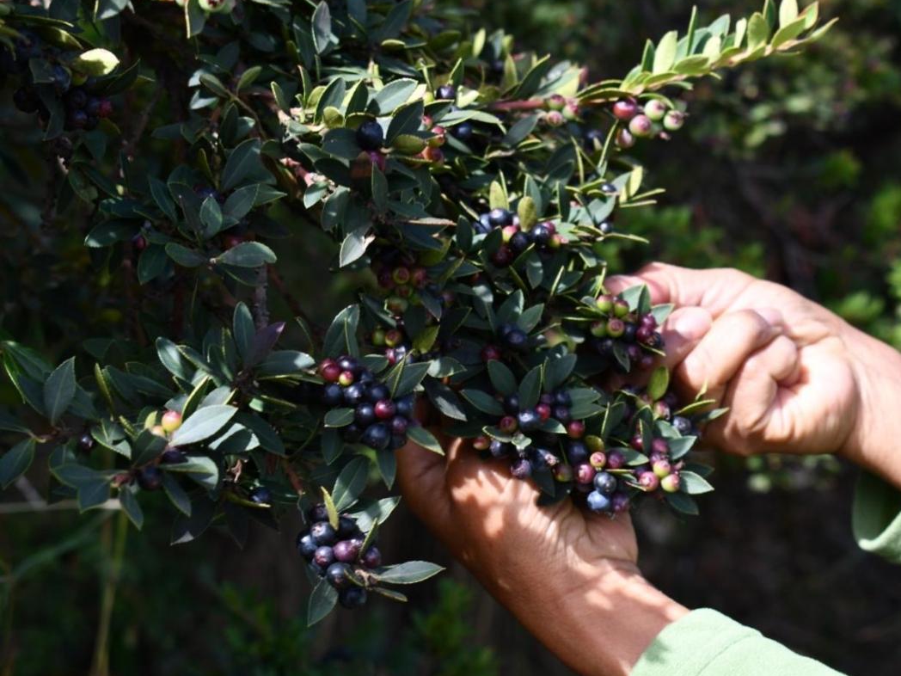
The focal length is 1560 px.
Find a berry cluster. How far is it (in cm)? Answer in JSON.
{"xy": [339, 555], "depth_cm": 61.4}
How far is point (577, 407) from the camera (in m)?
0.68
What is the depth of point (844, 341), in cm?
85.0
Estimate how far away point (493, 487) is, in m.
0.71
